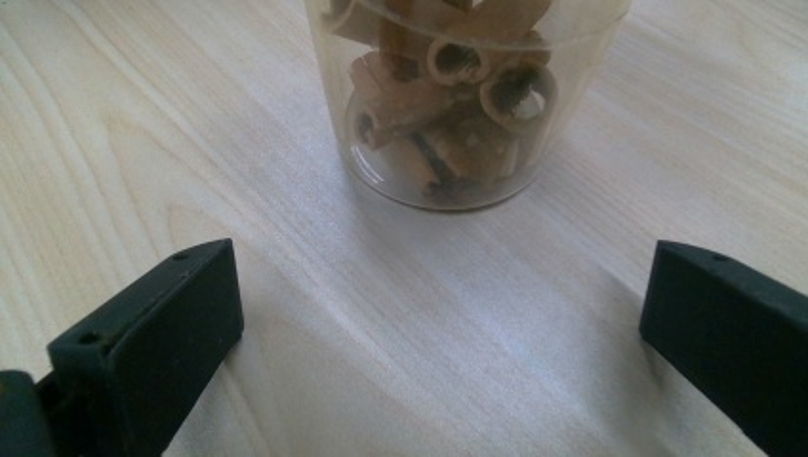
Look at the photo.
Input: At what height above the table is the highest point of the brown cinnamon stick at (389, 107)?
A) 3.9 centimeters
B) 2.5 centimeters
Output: A
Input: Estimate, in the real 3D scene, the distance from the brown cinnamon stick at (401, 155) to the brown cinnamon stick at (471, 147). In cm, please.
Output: 1.7 centimeters
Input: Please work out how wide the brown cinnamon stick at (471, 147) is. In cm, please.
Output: 1.5 centimeters
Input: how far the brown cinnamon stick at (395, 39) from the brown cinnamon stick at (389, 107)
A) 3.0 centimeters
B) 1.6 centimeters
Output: B
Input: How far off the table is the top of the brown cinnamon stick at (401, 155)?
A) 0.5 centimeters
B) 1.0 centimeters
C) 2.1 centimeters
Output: C
